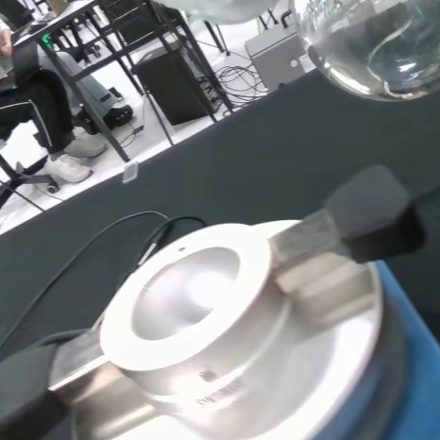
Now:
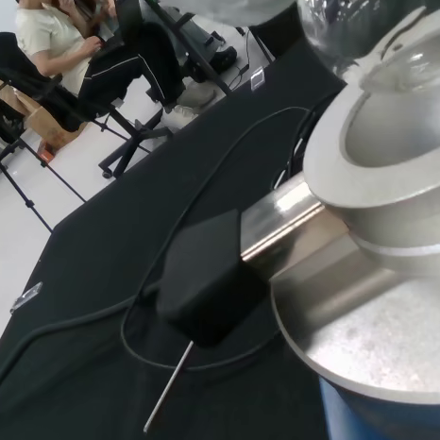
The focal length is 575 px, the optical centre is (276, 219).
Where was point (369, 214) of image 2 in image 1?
[133, 372]
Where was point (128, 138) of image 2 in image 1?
[5, 181]
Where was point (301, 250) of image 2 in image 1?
[95, 385]
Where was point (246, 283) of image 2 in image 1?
[50, 407]
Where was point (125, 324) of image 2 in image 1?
out of view
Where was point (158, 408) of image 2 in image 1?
out of view
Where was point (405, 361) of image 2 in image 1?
out of view
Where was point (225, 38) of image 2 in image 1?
[123, 94]
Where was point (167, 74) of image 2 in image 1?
[57, 122]
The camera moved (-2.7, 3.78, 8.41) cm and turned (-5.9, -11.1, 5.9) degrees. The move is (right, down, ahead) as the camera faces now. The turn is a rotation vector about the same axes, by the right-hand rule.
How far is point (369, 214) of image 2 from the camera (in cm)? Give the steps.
Match in image 1: (133, 372)
Lens distortion: small
With the camera's turn undone = (133, 372) rotated by (5.9, 11.1, -5.9) degrees = (262, 314)
Disparity in x = 262 - 369 = -107 px
Pixels from centre = 262 - 276 = -14 px
Depth = (focal length * move right - pixels from centre * move ahead) / disparity = (575 * (-2.7) - (-14) * 8.41) / (-107) = (-1552.5 - (-117.74)) / (-107) = -1434.76 / (-107) = 13.4 cm
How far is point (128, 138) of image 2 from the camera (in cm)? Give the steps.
Match in image 1: (5, 181)
Lens distortion: small
With the camera's turn undone = (5, 181) rotated by (5.9, 11.1, -5.9) degrees = (124, 147)
Disparity in y = 147 - 138 = 9 px, too small to triangulate
Depth ~ 350.2 cm
